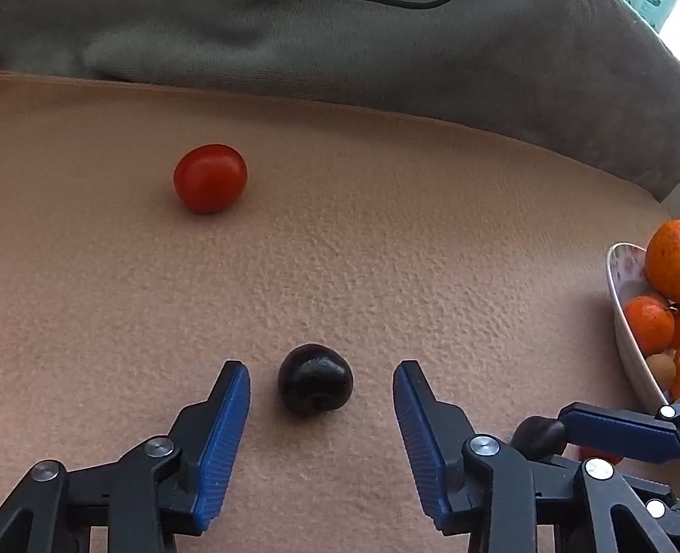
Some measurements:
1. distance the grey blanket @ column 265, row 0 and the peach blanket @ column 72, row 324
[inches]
My estimate is 7.6 inches.
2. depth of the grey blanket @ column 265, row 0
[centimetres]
Looks like 18.4 centimetres.
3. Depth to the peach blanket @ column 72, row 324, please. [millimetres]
Somewhere near 117 millimetres.
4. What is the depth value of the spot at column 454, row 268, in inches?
Estimated at 7.9 inches.
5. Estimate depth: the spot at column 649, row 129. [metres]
Roughly 0.332 metres.
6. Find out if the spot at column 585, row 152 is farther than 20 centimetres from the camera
Yes
